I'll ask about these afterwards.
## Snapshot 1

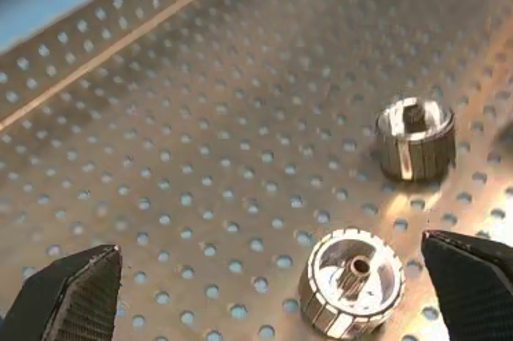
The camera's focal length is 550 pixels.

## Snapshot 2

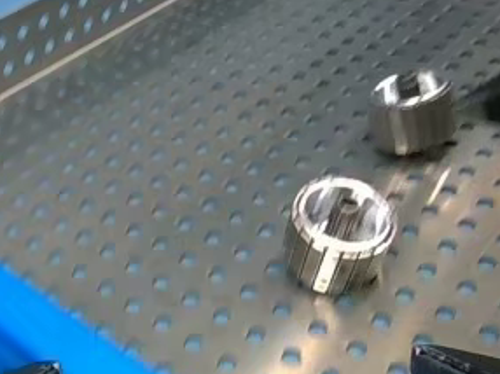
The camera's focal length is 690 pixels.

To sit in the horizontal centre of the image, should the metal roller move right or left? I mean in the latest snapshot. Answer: left
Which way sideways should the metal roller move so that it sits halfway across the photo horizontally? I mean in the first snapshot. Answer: left
